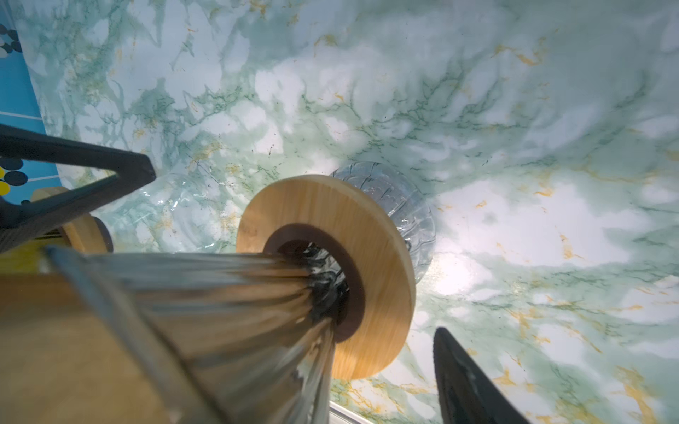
Q1. How much approach distance remains between the fingertips and the round wooden collar at pixel column 302, row 208?
A1. Around 35 millimeters forward.

Q2. how much do we translate the arm in the plane normal to the approach direction to target the round wooden collar at pixel column 302, row 208
A2. 24 millimeters to the left and 38 millimeters up in the end effector's frame.

